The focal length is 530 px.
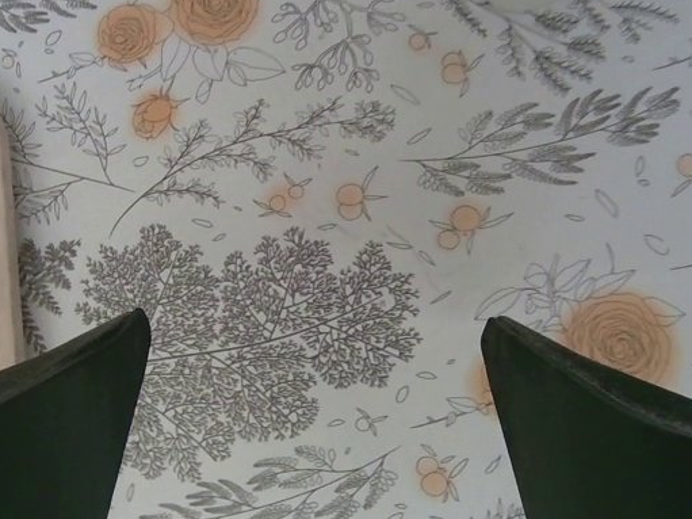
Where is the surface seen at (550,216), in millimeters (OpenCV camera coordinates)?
(82, -17, 217)

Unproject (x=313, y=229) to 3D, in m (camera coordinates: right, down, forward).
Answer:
(-0.014, -0.012, 0.221)

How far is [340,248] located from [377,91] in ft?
0.22

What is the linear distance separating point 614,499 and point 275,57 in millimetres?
200

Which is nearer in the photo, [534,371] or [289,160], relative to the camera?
[534,371]

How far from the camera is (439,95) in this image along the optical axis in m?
0.22

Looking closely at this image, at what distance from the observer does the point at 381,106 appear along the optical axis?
0.22 m

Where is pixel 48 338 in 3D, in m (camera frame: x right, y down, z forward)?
(-0.129, 0.034, 0.224)

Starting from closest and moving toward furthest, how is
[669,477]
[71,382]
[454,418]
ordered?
1. [669,477]
2. [71,382]
3. [454,418]

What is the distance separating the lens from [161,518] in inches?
8.59

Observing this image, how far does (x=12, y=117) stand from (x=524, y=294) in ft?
0.77

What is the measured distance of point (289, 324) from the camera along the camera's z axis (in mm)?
220

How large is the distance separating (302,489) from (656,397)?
0.16 metres

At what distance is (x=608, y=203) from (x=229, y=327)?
0.530 ft

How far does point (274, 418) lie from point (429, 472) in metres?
0.07

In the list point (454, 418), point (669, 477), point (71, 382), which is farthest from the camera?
point (454, 418)

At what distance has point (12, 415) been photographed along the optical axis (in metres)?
0.08

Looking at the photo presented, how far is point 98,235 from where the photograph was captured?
0.23 m

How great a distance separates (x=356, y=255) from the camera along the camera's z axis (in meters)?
0.22

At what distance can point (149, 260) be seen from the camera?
224mm

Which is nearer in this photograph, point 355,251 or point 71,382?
point 71,382

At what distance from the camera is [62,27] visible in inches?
9.07
